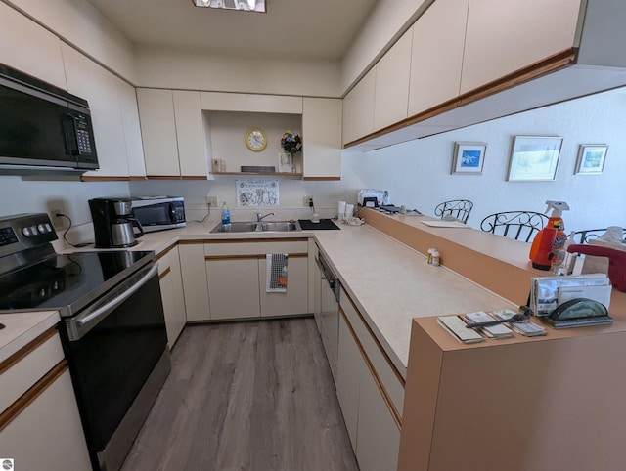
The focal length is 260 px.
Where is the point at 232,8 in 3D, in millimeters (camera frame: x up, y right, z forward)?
(1399, -496, 1613)

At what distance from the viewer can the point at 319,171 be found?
2.58 m

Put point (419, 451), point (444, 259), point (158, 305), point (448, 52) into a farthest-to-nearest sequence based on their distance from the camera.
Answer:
point (158, 305) → point (444, 259) → point (448, 52) → point (419, 451)

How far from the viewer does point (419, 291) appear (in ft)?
3.68

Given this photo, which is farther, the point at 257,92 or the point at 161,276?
the point at 257,92

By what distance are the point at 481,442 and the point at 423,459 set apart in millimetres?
134

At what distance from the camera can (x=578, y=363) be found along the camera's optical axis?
578 millimetres

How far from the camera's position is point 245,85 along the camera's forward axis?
2.32m

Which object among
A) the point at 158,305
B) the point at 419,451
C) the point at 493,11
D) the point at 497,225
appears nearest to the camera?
the point at 419,451

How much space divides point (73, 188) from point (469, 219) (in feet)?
13.1

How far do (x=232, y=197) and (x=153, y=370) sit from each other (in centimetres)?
169

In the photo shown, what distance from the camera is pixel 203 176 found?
2.42 m

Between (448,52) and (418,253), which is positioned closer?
(448,52)

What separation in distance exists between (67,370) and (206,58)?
2.37 m

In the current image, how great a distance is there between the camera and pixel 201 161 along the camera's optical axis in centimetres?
239

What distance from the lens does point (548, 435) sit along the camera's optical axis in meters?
0.62

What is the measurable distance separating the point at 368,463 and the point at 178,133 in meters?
2.64

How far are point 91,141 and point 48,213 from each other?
1.79 feet

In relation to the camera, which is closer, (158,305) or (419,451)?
(419,451)

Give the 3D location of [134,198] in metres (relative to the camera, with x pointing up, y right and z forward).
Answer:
(0.30, -1.45, 2.13)

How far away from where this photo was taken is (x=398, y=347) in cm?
76

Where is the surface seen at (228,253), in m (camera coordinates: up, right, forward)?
(-0.16, -0.73, 2.26)

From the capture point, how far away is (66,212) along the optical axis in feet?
5.73
